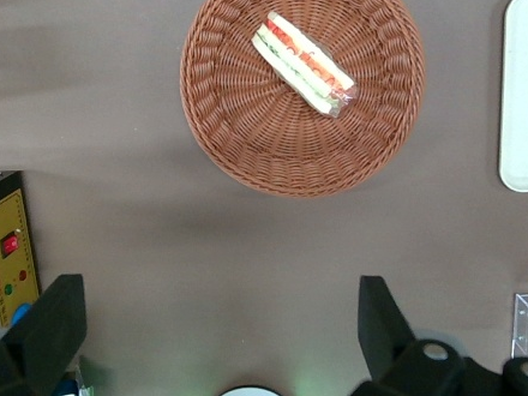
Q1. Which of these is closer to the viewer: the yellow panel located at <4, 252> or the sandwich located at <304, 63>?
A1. The sandwich is closest.

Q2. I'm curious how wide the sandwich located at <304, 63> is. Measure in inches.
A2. 2.0 inches, roughly.

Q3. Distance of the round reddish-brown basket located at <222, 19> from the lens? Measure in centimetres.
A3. I'd say 57.0 centimetres.

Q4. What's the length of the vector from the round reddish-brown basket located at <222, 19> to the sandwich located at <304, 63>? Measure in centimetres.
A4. About 12.7 centimetres, straight-line.

